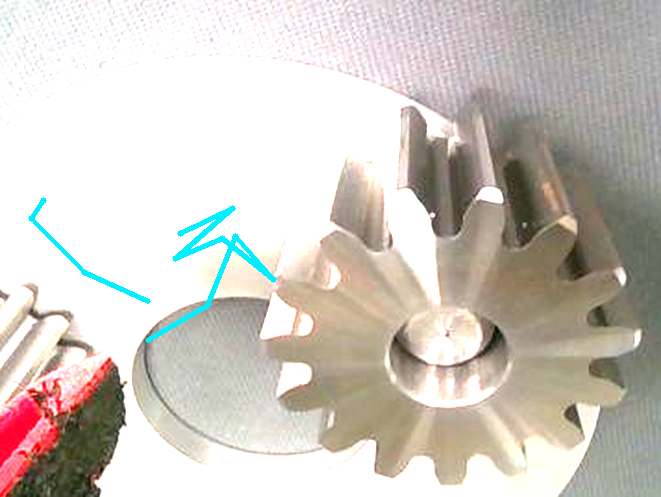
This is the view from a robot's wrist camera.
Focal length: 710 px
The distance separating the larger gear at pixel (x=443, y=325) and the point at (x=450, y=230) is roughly 2.0 centimetres.
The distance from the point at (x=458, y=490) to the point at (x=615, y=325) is 8.1 centimetres.
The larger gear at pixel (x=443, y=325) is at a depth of 10.0 centimetres.
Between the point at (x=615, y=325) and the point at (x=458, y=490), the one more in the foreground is the point at (x=615, y=325).
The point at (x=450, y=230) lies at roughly 8.5 centimetres from the camera.
